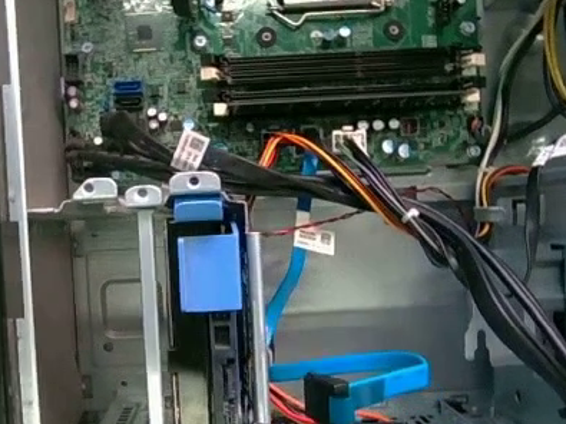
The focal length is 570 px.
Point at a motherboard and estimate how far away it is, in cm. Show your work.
Location: (234, 16)
Endpoints: (62, 32), (479, 32)
Size in pixels = 479 − 62 = 417 px
True size ≈ 24.4 cm
Depth = focal length × true size ÷ size in pixels = 570 × 24.4 ÷ 417 = 33.4 cm
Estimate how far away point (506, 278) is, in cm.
25.5
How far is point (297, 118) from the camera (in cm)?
32.9
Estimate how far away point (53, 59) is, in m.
0.322
